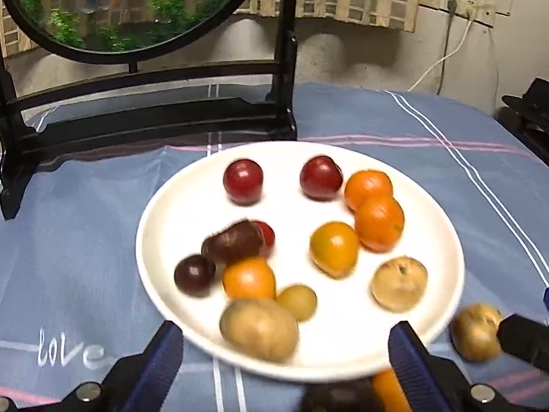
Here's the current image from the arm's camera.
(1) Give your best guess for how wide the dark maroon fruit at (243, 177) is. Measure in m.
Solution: about 0.035 m
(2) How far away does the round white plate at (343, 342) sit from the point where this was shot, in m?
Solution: about 0.214 m
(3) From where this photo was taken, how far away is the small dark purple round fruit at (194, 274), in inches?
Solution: about 8.5 in
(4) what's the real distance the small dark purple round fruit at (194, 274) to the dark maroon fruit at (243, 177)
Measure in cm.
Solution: about 11.1 cm
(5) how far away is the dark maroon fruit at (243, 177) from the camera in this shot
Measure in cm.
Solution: about 29.4 cm
